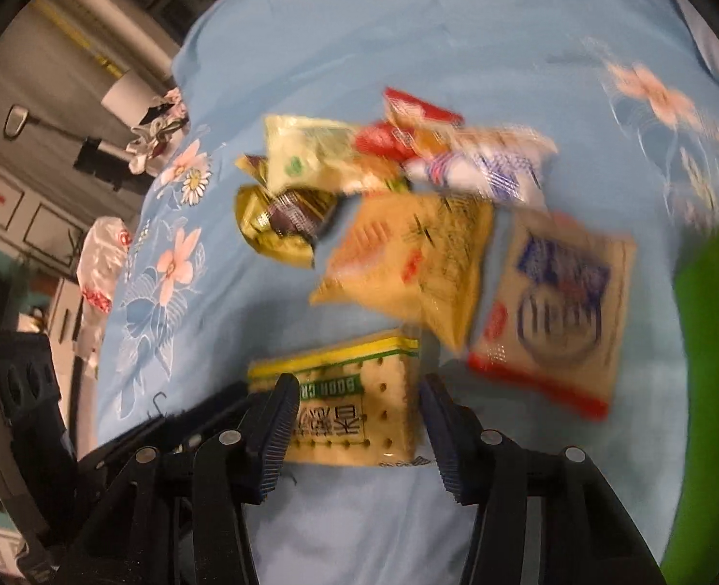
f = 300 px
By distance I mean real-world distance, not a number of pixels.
* **Euclidean distance pixel x=189, y=493 to pixel x=266, y=160:** 0.18 meters.
* **Euclidean distance pixel x=603, y=254 to pixel x=193, y=199:** 0.38 meters.
* **Euclidean distance pixel x=545, y=292 to pixel x=603, y=265:** 0.03 meters.
* **pixel x=266, y=160 depth estimate:** 0.17 meters.
* **pixel x=189, y=493 depth value:** 0.06 meters.
* **less depth (pixel x=193, y=199 vs pixel x=375, y=546):** Pixel x=375, y=546.
* **pixel x=603, y=265 depth from viewpoint:** 0.10 meters.
* **pixel x=603, y=254 distance from lens:** 0.11 meters.
